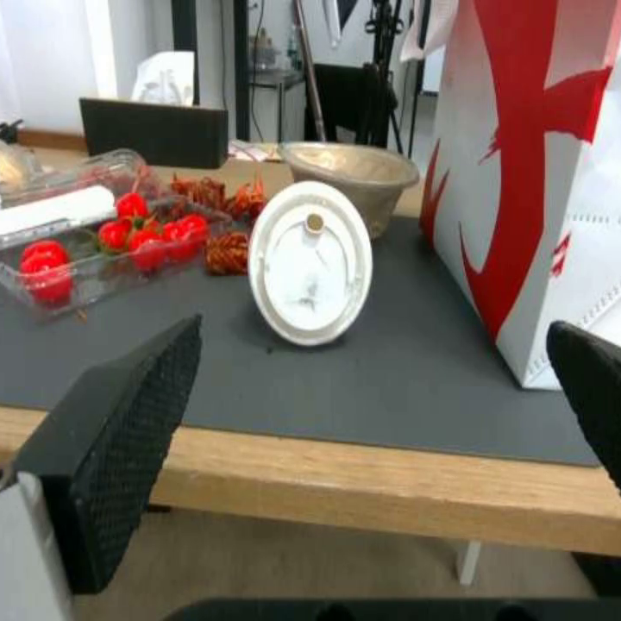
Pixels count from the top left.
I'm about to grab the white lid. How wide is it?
0.091 meters.

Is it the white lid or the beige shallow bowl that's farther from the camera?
The beige shallow bowl.

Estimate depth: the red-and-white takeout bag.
0.250 meters.

